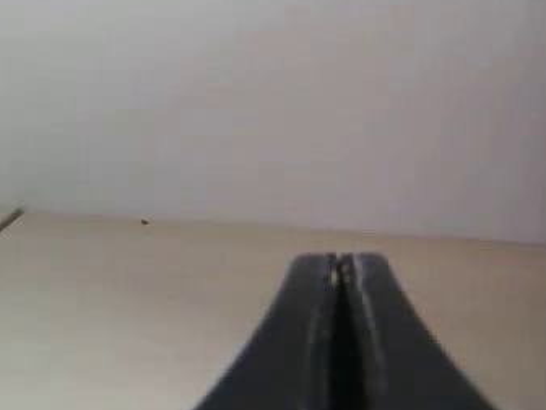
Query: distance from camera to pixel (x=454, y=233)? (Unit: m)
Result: Maybe 0.678 m.
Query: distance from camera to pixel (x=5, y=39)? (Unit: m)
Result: Maybe 0.689 m.
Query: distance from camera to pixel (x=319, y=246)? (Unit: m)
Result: Maybe 0.681 m.
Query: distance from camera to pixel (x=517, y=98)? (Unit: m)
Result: Maybe 0.615 m.
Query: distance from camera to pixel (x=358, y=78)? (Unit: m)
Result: Maybe 0.637 m.
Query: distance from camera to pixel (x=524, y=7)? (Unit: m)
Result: Maybe 0.583 m.
